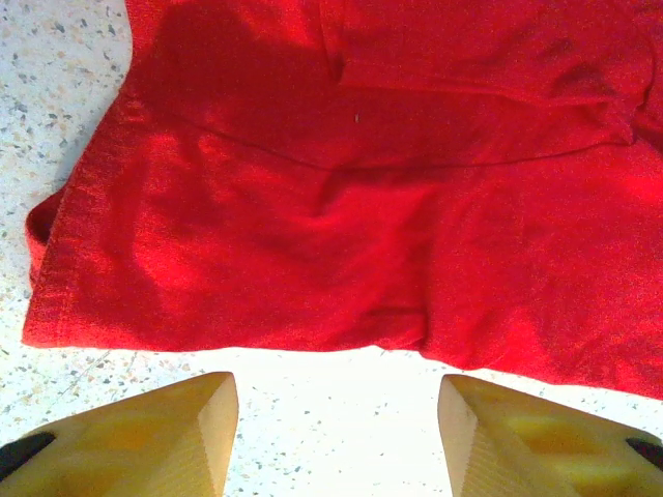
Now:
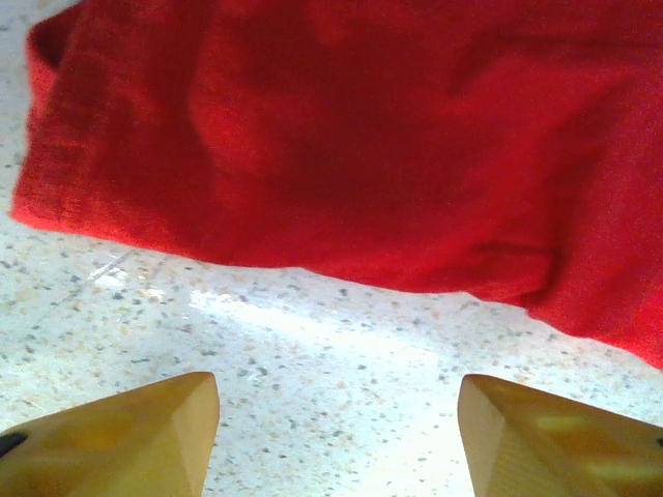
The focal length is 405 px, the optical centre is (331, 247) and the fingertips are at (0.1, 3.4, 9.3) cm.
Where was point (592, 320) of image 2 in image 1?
[473, 354]
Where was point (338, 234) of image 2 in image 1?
[256, 320]
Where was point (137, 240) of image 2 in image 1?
[109, 345]
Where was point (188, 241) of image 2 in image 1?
[146, 339]
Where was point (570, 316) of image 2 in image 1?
[455, 354]
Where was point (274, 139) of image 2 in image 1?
[195, 266]
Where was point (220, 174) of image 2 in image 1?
[162, 293]
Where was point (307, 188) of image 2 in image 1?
[225, 294]
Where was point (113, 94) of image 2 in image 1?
[81, 259]
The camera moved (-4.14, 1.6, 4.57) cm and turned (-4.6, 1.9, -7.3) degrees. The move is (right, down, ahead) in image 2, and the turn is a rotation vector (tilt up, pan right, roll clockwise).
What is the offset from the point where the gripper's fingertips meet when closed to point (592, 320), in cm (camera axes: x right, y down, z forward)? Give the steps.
Match in image 1: (473, 354)
Lens distortion: small
With the camera's turn undone = (473, 354) rotated by (4.6, -1.9, 7.3) degrees = (443, 335)
Parallax in x = 443 - 592 = -149 px
Pixels from centre = 443 - 331 = 112 px
Depth = (focal length * move right - pixels from centre * move ahead) / parallax = (405 * (-4.14) - 112 * 4.57) / (-149) = (-1676.7 - 511.84) / (-149) = -2188.54 / (-149) = 14.7 cm
Right of the camera = (x - centre x) * depth / focal length = (592 - 331) * 14.7 / 405 = 9.5 cm
Down from the camera = (y - centre y) * depth / focal length = (320 - 247) * 14.7 / 405 = 2.6 cm
Offset = (right, down, depth) - fingertips = (9.5, 2.6, 14.7) - (0.1, 3.4, 9.3) = (9.4, -0.8, 5.4) cm
If I closed now, would that point be between the fingertips? no
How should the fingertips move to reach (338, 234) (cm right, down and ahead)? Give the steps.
Match in image 1: (256, 320)
Lens distortion: small
With the camera's turn undone = (256, 320) rotated by (4.6, -1.9, 7.3) degrees = (236, 276)
Parallax in x = 236 - 338 = -102 px
Pixels from centre = 236 - 331 = -95 px
Depth = (focal length * move right - pixels from centre * move ahead) / parallax = (405 * (-4.14) - (-95) * 4.57) / (-102) = (-1676.7 - (-434.15)) / (-102) = -1242.55 / (-102) = 12.2 cm
Right of the camera = (x - centre x) * depth / focal length = (338 - 331) * 12.2 / 405 = 0.2 cm
Down from the camera = (y - centre y) * depth / focal length = (234 - 247) * 12.2 / 405 = -0.4 cm
Offset = (right, down, depth) - fingertips = (0.2, -0.4, 12.2) - (0.1, 3.4, 9.3) = (0.1, -3.8, 2.9) cm
If I closed now, would that point be between the fingertips? no
